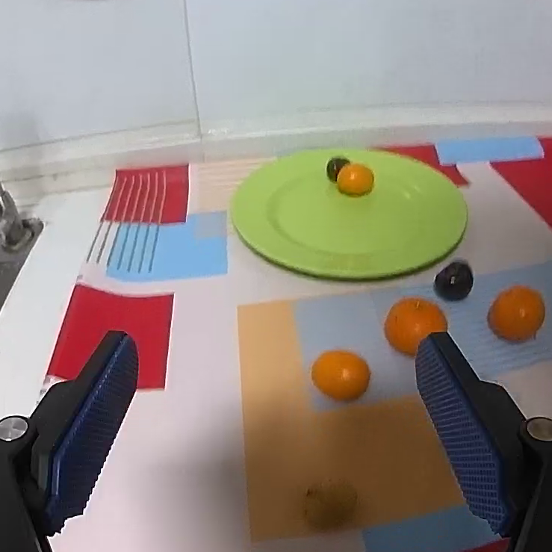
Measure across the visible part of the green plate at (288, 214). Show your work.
Actual size ≈ 21.5 cm
Edges: (231, 214), (467, 214)
Size in pixels = 467 - 231 = 236 px
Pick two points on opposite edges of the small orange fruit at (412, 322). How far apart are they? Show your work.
Actual size ≈ 3.9 cm
Edges: (388, 341), (436, 304)
Size in pixels = √((436 - 388)² + (341 - 304)²) = 61 px
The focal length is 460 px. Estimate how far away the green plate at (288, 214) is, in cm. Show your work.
Distance from the camera = focal length × actual size / size in pixels = 460 × 21.5 / 236 = 41.9 cm
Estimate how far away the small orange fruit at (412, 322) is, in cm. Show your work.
Distance from the camera = focal length × actual size / size in pixels = 460 × 3.9 / 61 = 29.4 cm
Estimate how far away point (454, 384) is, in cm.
8.8
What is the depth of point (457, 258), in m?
0.371
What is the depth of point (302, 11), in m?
0.452
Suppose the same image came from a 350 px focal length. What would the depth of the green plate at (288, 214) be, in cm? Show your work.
Distance from the camera = focal length × actual size / size in pixels = 350 × 21.5 / 236 = 31.9 cm
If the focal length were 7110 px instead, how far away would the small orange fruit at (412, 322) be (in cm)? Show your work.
Distance from the camera = focal length × actual size / size in pixels = 7110 × 3.9 / 61 = 454.6 cm
